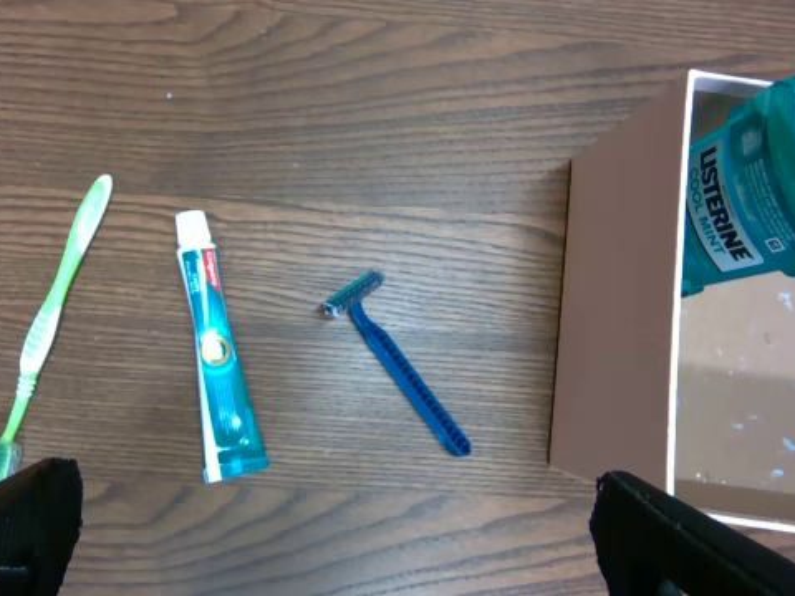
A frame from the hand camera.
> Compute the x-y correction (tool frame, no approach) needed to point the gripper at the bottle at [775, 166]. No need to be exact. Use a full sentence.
The in-plane displacement between the gripper axis and the bottle at [775, 166] amounts to 7 in right and 1 in up.
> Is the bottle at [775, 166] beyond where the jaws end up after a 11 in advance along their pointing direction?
No.
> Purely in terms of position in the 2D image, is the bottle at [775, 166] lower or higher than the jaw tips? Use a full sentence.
In the 2D image, the bottle at [775, 166] appears higher than the jaw tips.
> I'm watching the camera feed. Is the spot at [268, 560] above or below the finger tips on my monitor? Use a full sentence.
The spot at [268, 560] appears below the finger tips in the photo.
